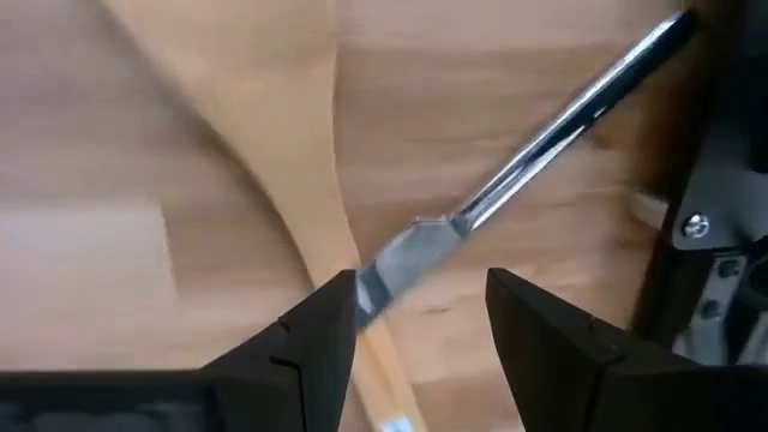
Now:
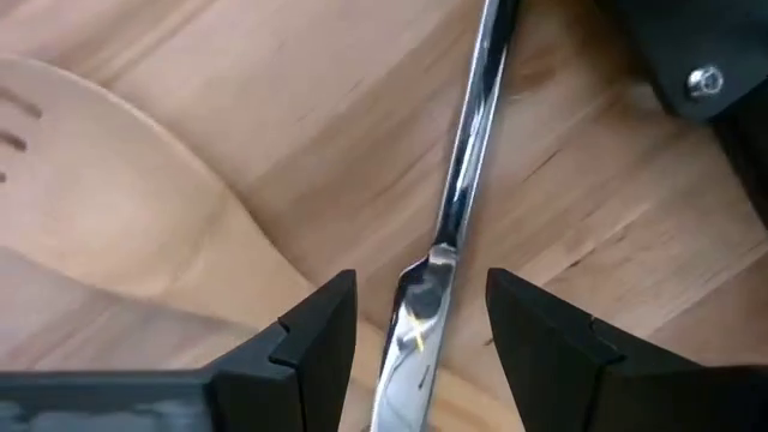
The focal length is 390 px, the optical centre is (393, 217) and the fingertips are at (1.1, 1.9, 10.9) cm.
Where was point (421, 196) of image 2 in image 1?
[472, 167]
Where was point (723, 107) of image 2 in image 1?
[690, 248]
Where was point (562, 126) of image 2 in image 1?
[584, 189]
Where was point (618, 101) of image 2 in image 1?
[626, 199]
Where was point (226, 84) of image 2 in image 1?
out of view
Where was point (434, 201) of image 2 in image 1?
[478, 179]
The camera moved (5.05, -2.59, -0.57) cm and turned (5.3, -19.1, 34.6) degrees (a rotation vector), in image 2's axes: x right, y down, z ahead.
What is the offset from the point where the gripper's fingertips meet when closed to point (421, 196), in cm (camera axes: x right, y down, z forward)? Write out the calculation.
Match in image 1: (472, 167)
Lens distortion: small
Corrected for the turn = (472, 167) rotated by (-5.3, 19.1, -34.6) degrees = (574, 117)
Shift in x = 574 - 421 = 153 px
Pixels from centre = 574 - 393 = 181 px
Depth = (focal length * move right - pixels from centre * move ahead) / shift = (390 * 5.05 - 181 * (-0.57)) / 153 = (1969.5 - (-103.17)) / 153 = 2072.67 / 153 = 13.5 cm
Right of the camera = (x - centre x) * depth / focal length = (421 - 393) * 13.5 / 390 = 1.0 cm
Down from the camera = (y - centre y) * depth / focal length = (196 - 217) * 13.5 / 390 = -0.7 cm
Offset = (right, down, depth) - fingertips = (1.0, -0.7, 13.5) - (1.1, 1.9, 10.9) = (-0.1, -2.6, 2.6) cm
Between the fingers? no
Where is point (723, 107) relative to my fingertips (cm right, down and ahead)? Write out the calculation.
Match in image 1: (690, 248)
Lens distortion: small
Corrected for the turn = (690, 248) rotated by (-5.3, 19.1, -34.6) degrees = (919, 9)
Shift in x = 919 - 723 = 196 px
Pixels from centre = 919 - 393 = 526 px
Depth = (focal length * move right - pixels from centre * move ahead) / shift = (390 * 5.05 - 526 * (-0.57)) / 196 = (1969.5 - (-299.82)) / 196 = 2269.32 / 196 = 11.6 cm
Right of the camera = (x - centre x) * depth / focal length = (723 - 393) * 11.6 / 390 = 9.8 cm
Down from the camera = (y - centre y) * depth / focal length = (107 - 217) * 11.6 / 390 = -3.3 cm
Offset = (right, down, depth) - fingertips = (9.8, -3.3, 11.6) - (1.1, 1.9, 10.9) = (8.7, -5.2, 0.7) cm
Between the fingers? no
